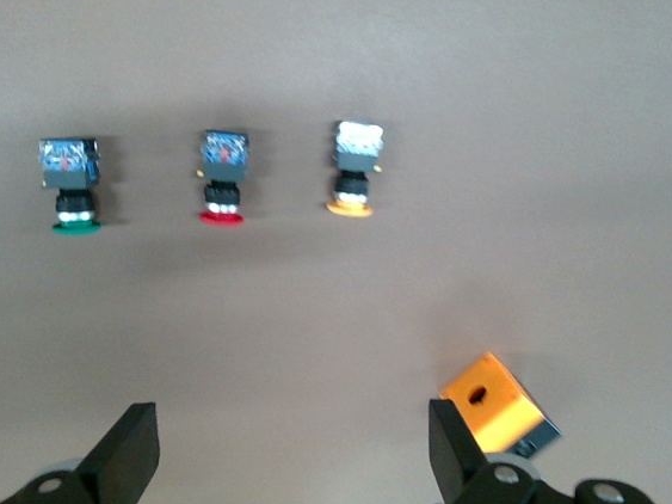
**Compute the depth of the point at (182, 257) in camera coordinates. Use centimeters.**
Around 42.2cm

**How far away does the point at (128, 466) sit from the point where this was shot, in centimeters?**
Around 12.6cm

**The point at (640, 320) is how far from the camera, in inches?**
Around 19.4in

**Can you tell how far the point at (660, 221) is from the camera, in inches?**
Around 18.0in

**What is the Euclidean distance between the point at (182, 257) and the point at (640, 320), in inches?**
Around 18.6in

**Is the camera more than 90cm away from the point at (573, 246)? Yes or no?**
No

